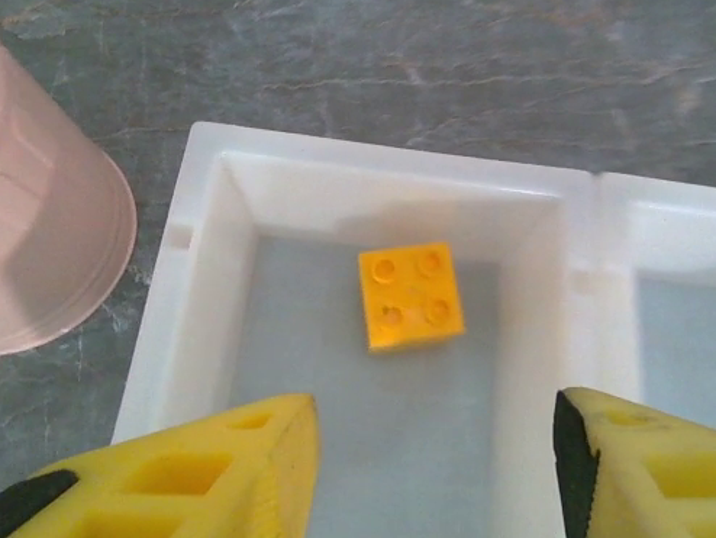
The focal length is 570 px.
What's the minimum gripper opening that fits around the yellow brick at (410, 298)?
approx. 3.1 cm
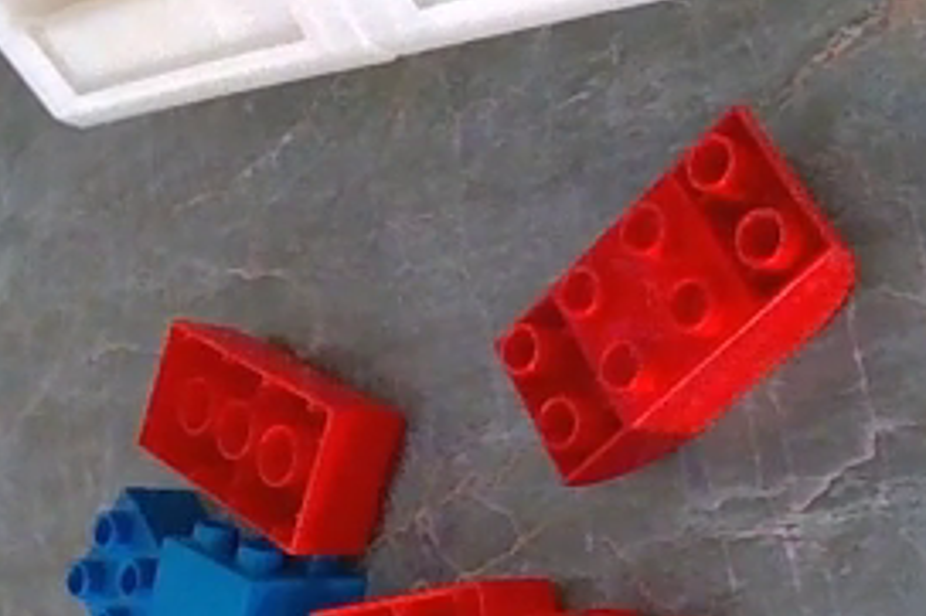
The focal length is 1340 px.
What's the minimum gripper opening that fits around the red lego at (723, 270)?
approx. 3.5 cm
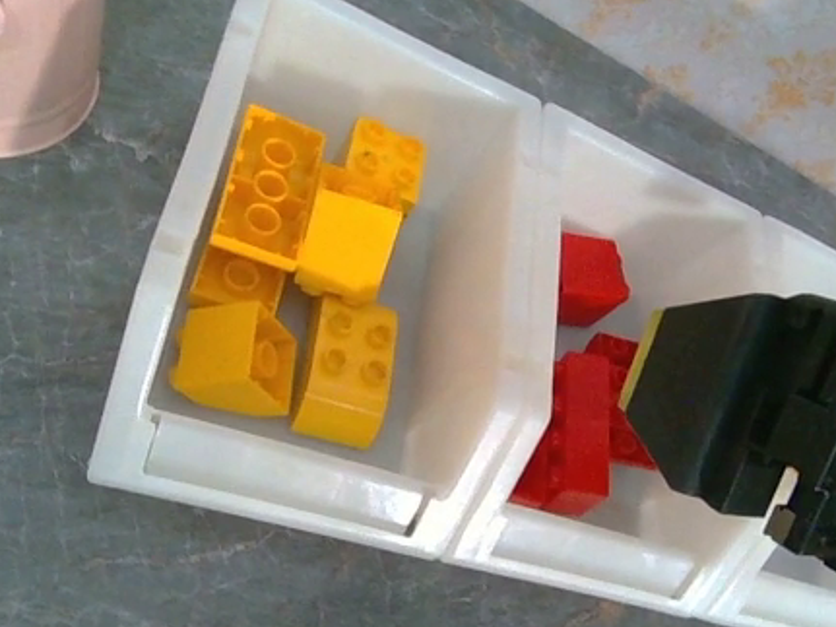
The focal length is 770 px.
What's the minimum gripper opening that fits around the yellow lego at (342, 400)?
approx. 3.1 cm
